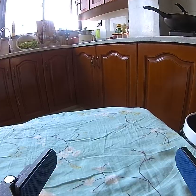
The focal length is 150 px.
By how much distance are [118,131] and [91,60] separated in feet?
3.41

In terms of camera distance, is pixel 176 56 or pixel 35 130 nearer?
pixel 35 130

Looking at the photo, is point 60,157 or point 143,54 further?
point 143,54

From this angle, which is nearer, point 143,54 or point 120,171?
point 120,171

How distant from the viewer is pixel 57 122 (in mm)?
474

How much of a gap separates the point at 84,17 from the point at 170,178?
91.73 inches

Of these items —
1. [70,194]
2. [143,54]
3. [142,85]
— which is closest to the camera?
[70,194]

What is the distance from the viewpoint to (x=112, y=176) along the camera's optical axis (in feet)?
0.81

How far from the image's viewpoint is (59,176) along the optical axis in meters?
0.25

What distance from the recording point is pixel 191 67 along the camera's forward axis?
2.070ft

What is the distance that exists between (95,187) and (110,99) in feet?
3.41

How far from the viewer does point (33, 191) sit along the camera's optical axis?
7.0 centimetres

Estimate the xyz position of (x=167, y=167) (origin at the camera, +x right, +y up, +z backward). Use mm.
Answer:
(139, -141, -244)

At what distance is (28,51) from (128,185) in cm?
146.3

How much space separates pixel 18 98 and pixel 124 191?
1.43m

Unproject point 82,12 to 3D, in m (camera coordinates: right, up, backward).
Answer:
(-0.241, 1.171, -1.739)

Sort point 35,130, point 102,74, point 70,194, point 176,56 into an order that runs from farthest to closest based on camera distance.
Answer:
point 102,74 > point 176,56 > point 35,130 > point 70,194

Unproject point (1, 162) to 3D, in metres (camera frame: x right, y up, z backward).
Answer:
(-0.248, -0.155, -0.279)

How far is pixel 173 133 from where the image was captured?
0.35 metres

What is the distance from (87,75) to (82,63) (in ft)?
0.47

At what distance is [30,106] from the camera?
1435 millimetres

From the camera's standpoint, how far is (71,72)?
1.64m

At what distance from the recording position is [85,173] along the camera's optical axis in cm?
26.0
